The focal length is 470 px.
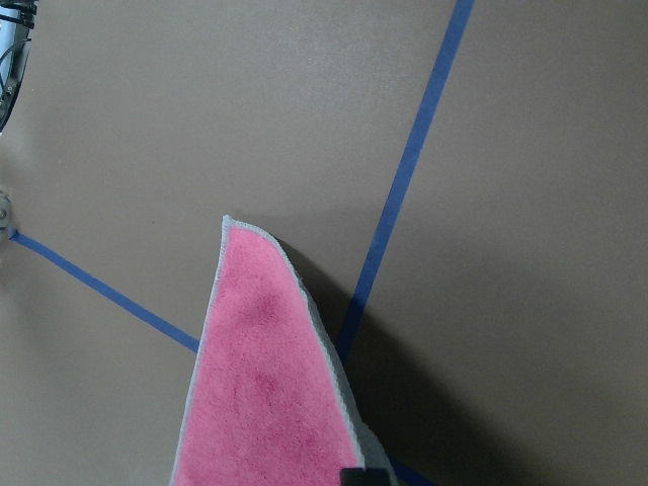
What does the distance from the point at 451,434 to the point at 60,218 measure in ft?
1.25

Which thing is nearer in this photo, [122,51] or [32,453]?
[122,51]

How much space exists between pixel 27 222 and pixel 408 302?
38.5 cm

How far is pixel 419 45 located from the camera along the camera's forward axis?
10.99 inches

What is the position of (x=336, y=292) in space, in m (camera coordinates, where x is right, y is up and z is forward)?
(0.008, -0.033, 0.302)

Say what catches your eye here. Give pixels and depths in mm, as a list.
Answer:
- towel [265,405]: 320 mm

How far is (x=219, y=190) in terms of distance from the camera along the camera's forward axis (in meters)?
0.35

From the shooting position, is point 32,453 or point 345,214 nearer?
point 345,214

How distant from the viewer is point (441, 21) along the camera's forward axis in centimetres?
27.3

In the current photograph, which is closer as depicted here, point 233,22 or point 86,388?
point 233,22

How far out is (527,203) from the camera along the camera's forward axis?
253 millimetres

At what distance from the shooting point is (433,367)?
0.27 m

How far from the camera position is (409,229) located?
281 mm

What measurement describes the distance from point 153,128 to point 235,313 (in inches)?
6.60

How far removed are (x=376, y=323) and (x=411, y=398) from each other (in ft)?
0.16

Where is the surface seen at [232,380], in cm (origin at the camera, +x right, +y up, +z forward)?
(-6.5, -9.9, 33.2)

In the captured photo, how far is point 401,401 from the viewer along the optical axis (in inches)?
11.12

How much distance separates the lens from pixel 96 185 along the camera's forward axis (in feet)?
1.34
